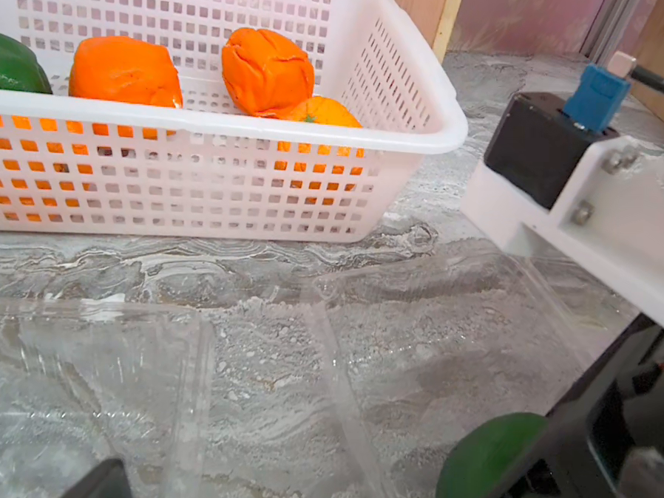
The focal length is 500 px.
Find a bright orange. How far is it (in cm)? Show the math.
Pixel: (267, 69)
Endpoints: (222, 72), (313, 72)
Apparent size = 313 − 222 = 91 px
Real size ≈ 7.3 cm
Depth = focal length × real size / apparent size = 500 × 7.3 / 91 = 40.1 cm
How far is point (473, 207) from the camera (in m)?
0.17
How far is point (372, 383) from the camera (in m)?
0.27
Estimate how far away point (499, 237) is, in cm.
16.5
